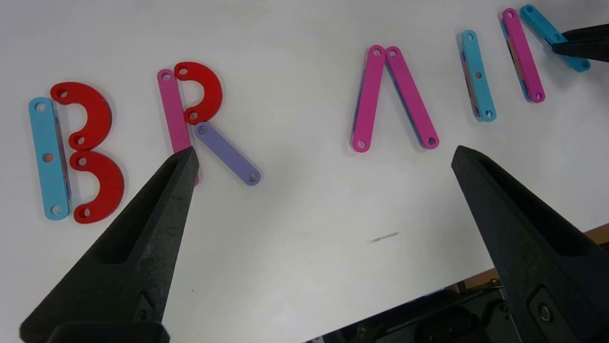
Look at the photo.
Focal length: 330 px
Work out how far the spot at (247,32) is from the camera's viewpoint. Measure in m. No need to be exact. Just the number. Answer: 0.38
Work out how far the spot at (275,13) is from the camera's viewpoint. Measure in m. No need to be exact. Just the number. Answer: 0.39
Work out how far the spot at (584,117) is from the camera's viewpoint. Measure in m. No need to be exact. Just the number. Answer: 0.44
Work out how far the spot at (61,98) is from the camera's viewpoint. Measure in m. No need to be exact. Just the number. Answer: 0.33
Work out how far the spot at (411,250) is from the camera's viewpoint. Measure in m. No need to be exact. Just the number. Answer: 0.37
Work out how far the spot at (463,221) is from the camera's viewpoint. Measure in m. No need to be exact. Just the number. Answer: 0.38
